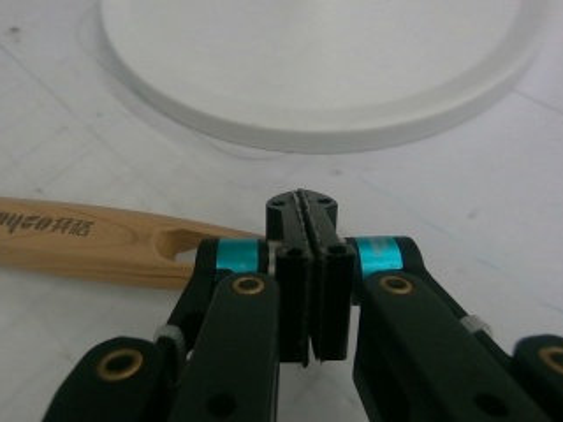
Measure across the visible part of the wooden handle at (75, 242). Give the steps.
Physical span ≈ 2.2 cm
Edges: (71, 277), (80, 207)
Apparent span = √((80 - 71)² + (277 - 207)²) = 71 px
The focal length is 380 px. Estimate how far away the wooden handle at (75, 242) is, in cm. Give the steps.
Distance = focal length × physical span / apparent span = 380 × 2.2 / 71 = 11.8 cm
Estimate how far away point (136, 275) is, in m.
0.113
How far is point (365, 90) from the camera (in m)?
0.140
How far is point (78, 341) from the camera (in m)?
0.114
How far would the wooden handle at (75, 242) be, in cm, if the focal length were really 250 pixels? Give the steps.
Distance = focal length × physical span / apparent span = 250 × 2.2 / 71 = 7.7 cm
